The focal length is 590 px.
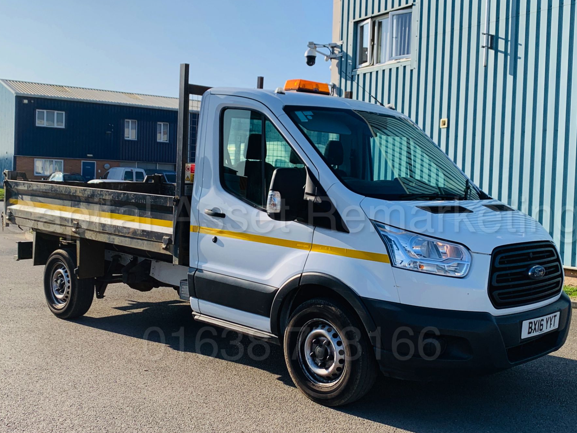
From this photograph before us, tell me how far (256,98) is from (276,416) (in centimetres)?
256

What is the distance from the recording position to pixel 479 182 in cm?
1038

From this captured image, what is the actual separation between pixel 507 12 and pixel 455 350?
7701 mm

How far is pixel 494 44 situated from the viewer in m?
10.0

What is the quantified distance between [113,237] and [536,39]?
24.1 ft

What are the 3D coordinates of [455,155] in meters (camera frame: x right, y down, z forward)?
(3.06, -1.11, 10.81)

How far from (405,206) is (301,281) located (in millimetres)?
964

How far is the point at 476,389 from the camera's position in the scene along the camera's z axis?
4858 millimetres

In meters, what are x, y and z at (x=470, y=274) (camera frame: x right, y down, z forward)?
(1.20, 0.38, 3.89)

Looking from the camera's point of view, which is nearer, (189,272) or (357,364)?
(357,364)

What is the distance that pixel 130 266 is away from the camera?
260 inches

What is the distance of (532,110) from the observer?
31.3ft

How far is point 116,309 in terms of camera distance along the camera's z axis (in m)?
7.70

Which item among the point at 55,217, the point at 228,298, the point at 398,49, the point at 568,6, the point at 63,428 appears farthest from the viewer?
the point at 398,49

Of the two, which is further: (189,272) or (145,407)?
(189,272)

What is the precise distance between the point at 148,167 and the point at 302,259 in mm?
43683

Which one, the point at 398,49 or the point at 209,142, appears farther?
the point at 398,49

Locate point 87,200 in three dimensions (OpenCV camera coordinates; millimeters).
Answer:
(-2238, -179, 6590)

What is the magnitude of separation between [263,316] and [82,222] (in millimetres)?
2883

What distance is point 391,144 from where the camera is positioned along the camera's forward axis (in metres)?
5.27

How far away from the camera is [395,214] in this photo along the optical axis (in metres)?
4.10

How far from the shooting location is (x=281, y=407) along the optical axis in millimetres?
4414

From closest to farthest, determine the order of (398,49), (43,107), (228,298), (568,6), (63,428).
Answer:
(63,428) → (228,298) → (568,6) → (398,49) → (43,107)
